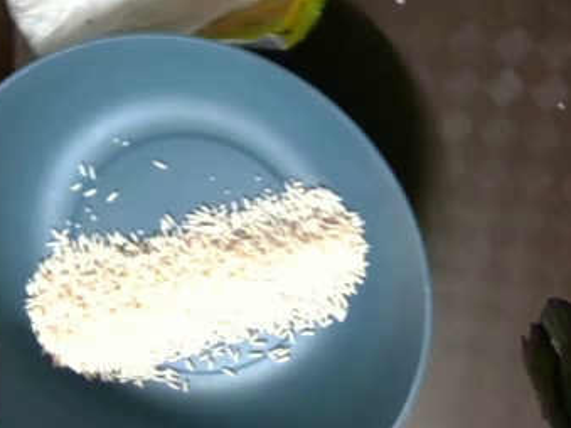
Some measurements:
Give the distance from the end effector fingertips to the rice at (248, 268).
(1) 6.9 centimeters
(2) 14.8 centimeters
(3) 31.8 centimeters
(4) 3.2 centimeters
2

How far must the end effector move forward until its tips are level with the light blue bowl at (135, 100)?
(1) 14.8 centimeters
(2) 27.9 centimeters
(3) 52.4 centimeters
1

Find the left/right offset of the light blue bowl relative to the tips of the gripper.
(1) right 5.1 centimeters
(2) left 5.1 centimeters
2

